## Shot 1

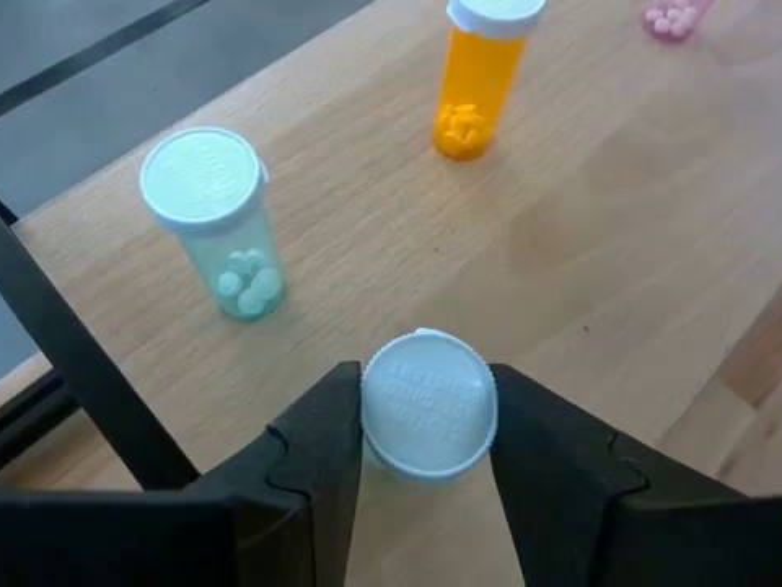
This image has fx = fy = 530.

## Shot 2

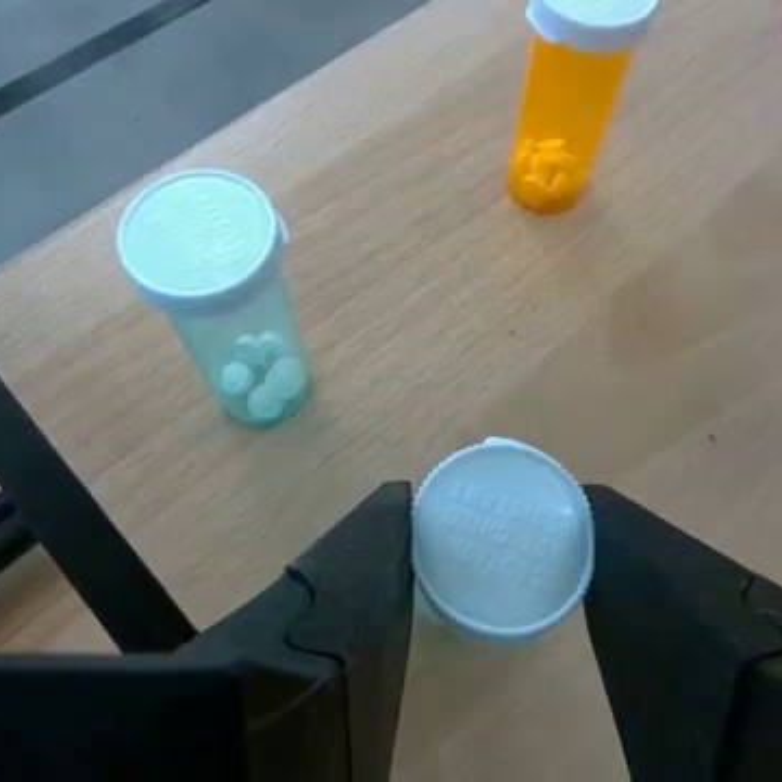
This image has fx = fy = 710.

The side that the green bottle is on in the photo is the left.
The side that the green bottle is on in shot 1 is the left.
